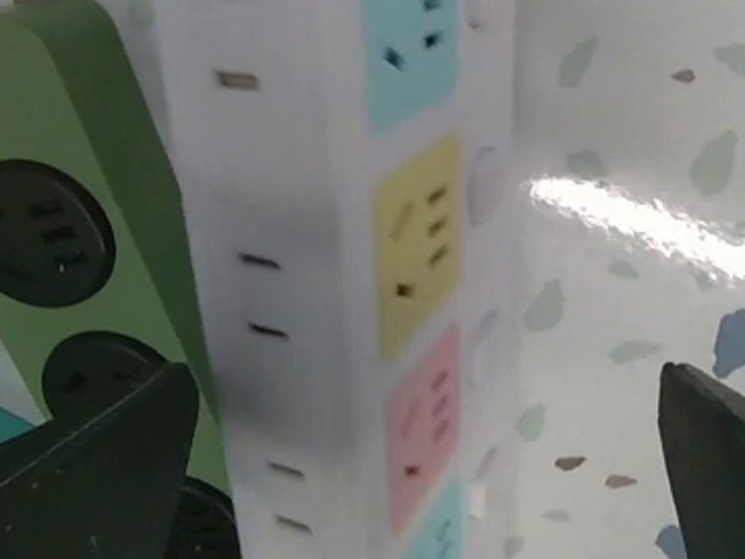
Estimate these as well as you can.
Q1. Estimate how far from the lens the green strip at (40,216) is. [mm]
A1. 181

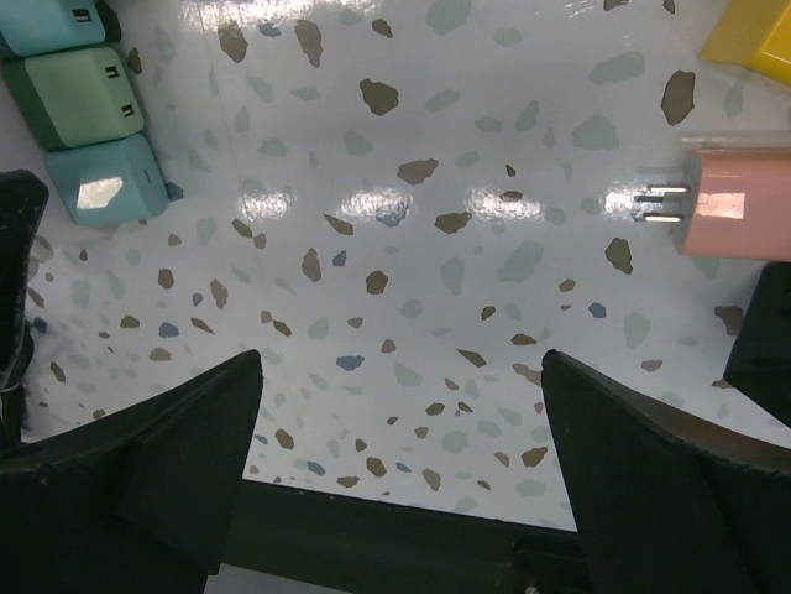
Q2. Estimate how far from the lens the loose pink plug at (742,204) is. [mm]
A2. 183

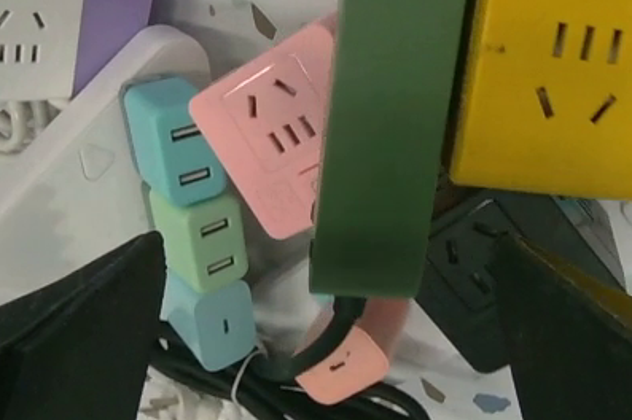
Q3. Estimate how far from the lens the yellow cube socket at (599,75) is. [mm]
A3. 139

